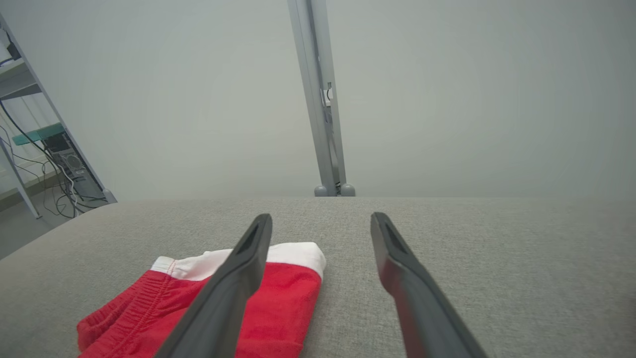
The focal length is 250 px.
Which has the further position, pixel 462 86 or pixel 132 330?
pixel 462 86

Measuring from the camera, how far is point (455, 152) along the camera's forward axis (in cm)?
55.7

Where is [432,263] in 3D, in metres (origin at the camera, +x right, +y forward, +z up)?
(0.111, 0.233, -0.063)

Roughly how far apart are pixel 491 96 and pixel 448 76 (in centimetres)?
9.3

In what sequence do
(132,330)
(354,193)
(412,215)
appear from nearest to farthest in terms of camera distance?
(132,330) < (412,215) < (354,193)

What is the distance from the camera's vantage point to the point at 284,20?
0.53 metres

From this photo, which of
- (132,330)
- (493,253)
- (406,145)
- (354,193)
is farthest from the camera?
(354,193)

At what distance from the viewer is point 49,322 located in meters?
0.24

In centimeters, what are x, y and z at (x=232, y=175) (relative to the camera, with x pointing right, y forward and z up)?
(-27.3, 79.0, 7.2)

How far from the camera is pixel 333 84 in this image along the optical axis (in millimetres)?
571

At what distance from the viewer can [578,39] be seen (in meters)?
0.39

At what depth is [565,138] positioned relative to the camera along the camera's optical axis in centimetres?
47.2

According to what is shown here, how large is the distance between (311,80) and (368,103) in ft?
0.48

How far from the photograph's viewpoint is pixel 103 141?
0.88 meters

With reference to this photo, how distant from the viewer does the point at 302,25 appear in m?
0.53

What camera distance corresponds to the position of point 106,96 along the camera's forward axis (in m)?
0.77

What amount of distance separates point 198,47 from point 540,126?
31.37 inches

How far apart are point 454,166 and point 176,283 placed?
595 mm

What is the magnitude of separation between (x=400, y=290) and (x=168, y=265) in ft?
0.67

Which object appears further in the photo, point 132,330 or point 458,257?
point 458,257

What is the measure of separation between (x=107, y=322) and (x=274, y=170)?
1.928 feet

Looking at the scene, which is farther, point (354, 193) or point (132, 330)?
point (354, 193)

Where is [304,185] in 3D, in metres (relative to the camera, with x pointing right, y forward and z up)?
(-0.036, 0.731, 0.036)
